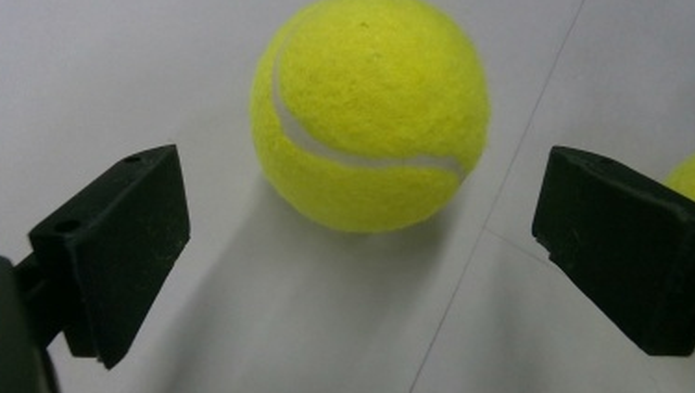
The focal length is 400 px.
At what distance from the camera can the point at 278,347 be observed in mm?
115

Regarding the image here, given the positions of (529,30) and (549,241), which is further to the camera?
(529,30)

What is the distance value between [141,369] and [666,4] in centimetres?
31.3

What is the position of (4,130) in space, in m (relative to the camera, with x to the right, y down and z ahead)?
(-0.115, -0.022, 0.131)

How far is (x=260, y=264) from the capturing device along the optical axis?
12.5cm

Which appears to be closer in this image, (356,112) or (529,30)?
(356,112)

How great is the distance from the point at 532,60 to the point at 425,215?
0.431 feet

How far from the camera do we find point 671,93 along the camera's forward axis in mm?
199

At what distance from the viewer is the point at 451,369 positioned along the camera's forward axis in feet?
0.396

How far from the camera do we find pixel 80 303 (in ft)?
0.177

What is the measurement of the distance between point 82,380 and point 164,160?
71 mm

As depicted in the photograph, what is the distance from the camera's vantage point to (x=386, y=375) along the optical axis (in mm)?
117

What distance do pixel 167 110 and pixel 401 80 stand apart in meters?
0.098

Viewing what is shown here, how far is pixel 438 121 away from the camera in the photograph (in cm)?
8.9

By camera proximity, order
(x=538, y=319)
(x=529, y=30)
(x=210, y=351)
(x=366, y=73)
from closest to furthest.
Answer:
(x=366, y=73), (x=210, y=351), (x=538, y=319), (x=529, y=30)

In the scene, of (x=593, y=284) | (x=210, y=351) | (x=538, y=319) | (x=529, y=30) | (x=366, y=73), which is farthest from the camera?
(x=529, y=30)

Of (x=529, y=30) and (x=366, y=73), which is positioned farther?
(x=529, y=30)

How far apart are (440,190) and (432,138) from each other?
0.051 feet

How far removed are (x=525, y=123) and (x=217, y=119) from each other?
0.127 m

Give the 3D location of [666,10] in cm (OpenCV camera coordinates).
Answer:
(18.0, -10.5, 23.3)

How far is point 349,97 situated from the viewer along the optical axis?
86 mm

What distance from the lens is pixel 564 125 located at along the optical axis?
0.177 meters

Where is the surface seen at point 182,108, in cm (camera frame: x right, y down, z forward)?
(-6.1, -3.3, 14.7)
